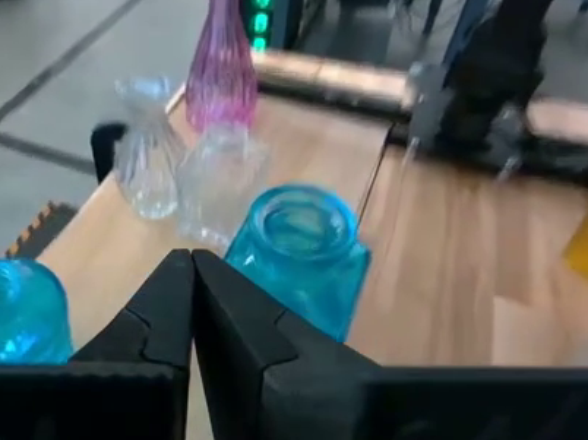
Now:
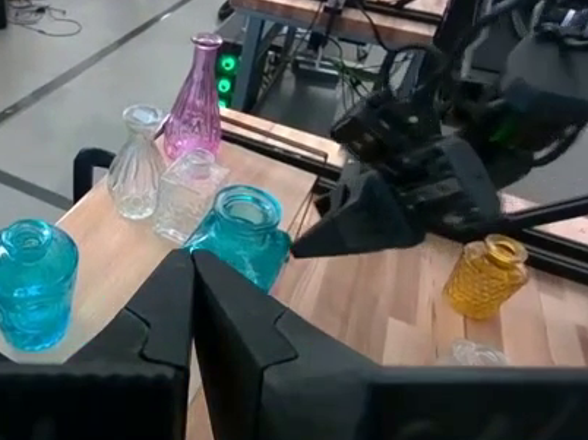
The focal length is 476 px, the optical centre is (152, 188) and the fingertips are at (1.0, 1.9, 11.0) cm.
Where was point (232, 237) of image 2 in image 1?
[283, 269]
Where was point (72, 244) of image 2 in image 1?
[57, 285]
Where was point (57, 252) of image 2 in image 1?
[34, 300]
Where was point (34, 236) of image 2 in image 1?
[0, 291]
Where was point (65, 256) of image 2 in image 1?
[46, 304]
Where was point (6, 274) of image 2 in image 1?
out of view
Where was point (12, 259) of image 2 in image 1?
out of view
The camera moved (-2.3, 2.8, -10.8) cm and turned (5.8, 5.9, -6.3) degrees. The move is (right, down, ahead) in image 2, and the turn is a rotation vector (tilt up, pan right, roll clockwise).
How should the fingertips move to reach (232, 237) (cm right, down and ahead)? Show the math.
In image 1: (283, 269)
Lens distortion: small
With the camera's turn undone = (283, 269) rotated by (-5.8, -5.9, 6.3) degrees = (222, 329)
Disparity in y = 329 − 237 = 92 px
Pixels from centre = 329 − 188 = 141 px
Depth = (focal length × move down − pixels from centre × move ahead) / disparity = (476 × 2.8 − 141 × (-10.8)) / 92 = (1332.8 − (-1522.8)) / 92 = 2855.6 / 92 = 31.0 cm
Right of the camera = (x − centre x) × depth / focal length = (232 − 152) × 31.0 / 476 = 5.2 cm
Down from the camera = (y − centre y) × depth / focal length = (237 − 188) × 31.0 / 476 = 3.2 cm
From the fingertips = (right, down, depth) − fingertips = (5.2, 3.2, 31.0) − (1.0, 1.9, 11.0) = (4.2, 1.3, 20.0) cm
Between the fingers? no
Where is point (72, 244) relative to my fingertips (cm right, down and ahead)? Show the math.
In image 1: (57, 285)
Lens distortion: small
With the camera's turn undone = (57, 285) rotated by (-5.8, -5.9, 6.3) degrees = (-12, 325)
Disparity in x = -12 − 72 = -84 px
Pixels from centre = -12 − 152 = -164 px
Depth = (focal length × move right − pixels from centre × move ahead) / disparity = (476 × (-2.3) − (-164) × (-10.8)) / (-84) = (-1094.8 − 1771.2) / (-84) = -2866 / (-84) = 34.1 cm
Right of the camera = (x − centre x) × depth / focal length = (72 − 152) × 34.1 / 476 = -5.7 cm
Down from the camera = (y − centre y) × depth / focal length = (244 − 188) × 34.1 / 476 = 4.0 cm
From the fingertips = (right, down, depth) − fingertips = (-5.7, 4.0, 34.1) − (1.0, 1.9, 11.0) = (-6.7, 2.1, 23.1) cm
Between the fingers? no
